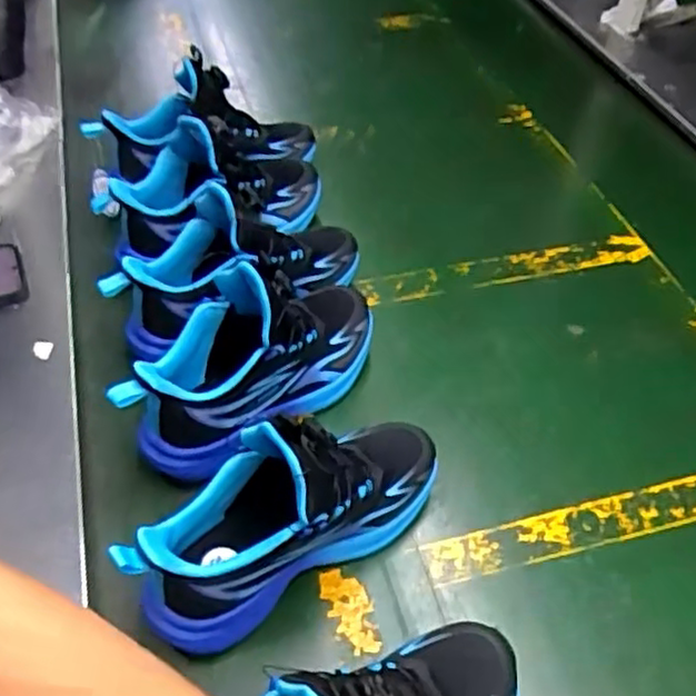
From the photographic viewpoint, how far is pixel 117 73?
1148 millimetres

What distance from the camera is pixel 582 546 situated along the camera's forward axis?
22.40 inches

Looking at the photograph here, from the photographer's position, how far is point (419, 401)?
0.665 m

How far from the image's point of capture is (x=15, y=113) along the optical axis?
2.817 feet

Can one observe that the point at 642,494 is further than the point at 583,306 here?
No

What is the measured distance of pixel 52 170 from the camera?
2.736ft

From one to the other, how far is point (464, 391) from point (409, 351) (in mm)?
71

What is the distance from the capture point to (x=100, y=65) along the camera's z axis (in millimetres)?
1157

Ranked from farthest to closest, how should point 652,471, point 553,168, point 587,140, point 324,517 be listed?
point 587,140, point 553,168, point 652,471, point 324,517

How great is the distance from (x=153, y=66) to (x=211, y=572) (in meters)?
0.910

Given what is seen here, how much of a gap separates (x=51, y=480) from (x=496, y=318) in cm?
43.6

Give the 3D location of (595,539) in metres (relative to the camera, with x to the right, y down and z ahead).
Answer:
(0.192, 0.149, 0.574)

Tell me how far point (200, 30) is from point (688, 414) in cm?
88.1

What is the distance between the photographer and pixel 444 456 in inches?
24.33

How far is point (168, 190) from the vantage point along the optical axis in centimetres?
74.8

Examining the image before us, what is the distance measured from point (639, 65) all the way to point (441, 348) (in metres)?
0.647

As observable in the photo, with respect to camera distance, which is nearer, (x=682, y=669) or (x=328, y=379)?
(x=682, y=669)

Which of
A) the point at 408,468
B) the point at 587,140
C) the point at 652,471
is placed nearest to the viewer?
the point at 408,468

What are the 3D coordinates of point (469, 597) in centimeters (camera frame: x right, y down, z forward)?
(8.9, 18.2, 53.8)

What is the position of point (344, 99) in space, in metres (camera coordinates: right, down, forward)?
(-0.006, -0.352, 1.045)

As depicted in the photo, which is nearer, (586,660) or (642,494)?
(586,660)

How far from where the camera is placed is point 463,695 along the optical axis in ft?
1.454

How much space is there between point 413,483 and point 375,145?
0.563m
